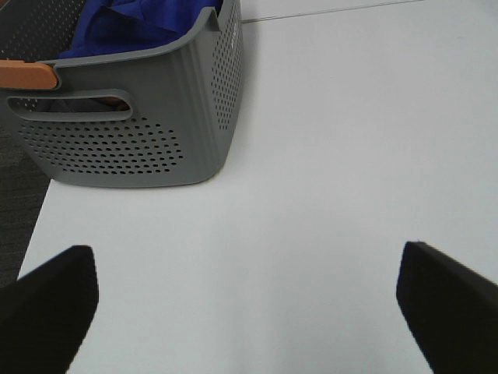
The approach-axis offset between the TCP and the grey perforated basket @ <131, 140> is 28.0 cm.
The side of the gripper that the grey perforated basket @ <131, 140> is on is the left.
